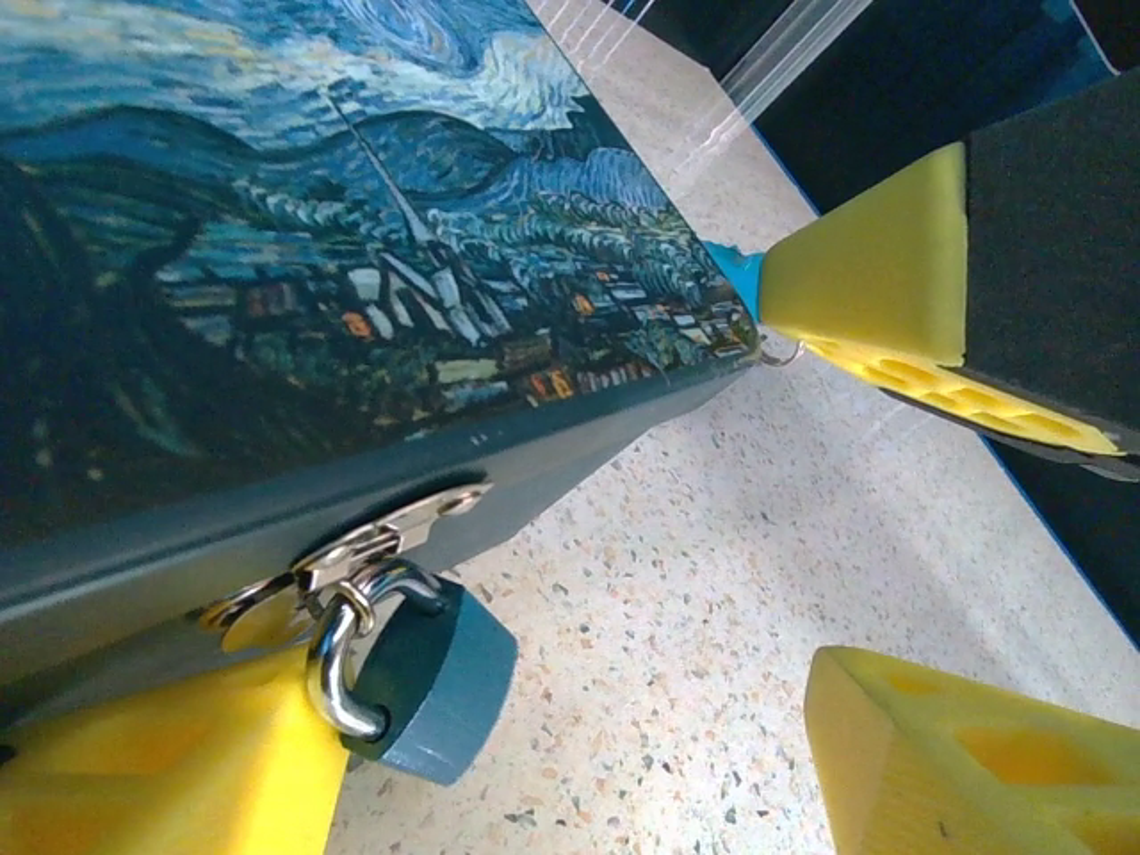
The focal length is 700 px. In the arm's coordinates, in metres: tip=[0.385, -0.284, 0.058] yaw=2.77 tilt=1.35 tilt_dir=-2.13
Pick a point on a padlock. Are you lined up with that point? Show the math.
Padlock: at (407, 674)
Going straight down, the gripper lands at: (409, 776)
Error right in the image ≈ -0.021 m
Error up in the image ≈ -0.003 m
Image right, in the arm's axes = (cos(yaw), sin(yaw)) = (cos(2.77), sin(2.77)) = (-0.932, 0.363)
Image up, in the arm's axes = (-sin(yaw), cos(yaw)) = (-0.363, -0.932)
Move = error right * image right + error up * image up = -0.021 * (-0.932, 0.363) + (-0.003) * (-0.363, -0.932) = (0.021, -0.005) m
Target = tip + move = (0.385, -0.284) + (0.021, -0.005) = (0.406, -0.289) m
Length of the move = sqrt(0.021^2 + (-0.005)^2) = 0.022 m
Lined up (within 0.02 m)? 0.022 >= 0.02, so no
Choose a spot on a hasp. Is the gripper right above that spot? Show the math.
Hasp: at (383, 535)
Going straight down, the gripper lands at: (409, 776)
Error right in the image ≈ -0.036 m
Error up in the image ≈ -0.001 m
Image right, in the arm's axes = (cos(yaw), sin(yaw)) = (cos(2.77), sin(2.77)) = (-0.932, 0.363)
Image up, in the arm's axes = (-sin(yaw), cos(yaw)) = (-0.363, -0.932)
Move = error right * image right + error up * image up = -0.036 * (-0.932, 0.363) + (-0.001) * (-0.363, -0.932) = (0.034, -0.012) m
Target = tip + move = (0.385, -0.284) + (0.034, -0.012) = (0.419, -0.296) m
Length of the move = sqrt(0.034^2 + (-0.012)^2) = 0.036 m
Lined up (within 0.02 m)? 0.036 >= 0.02, so no
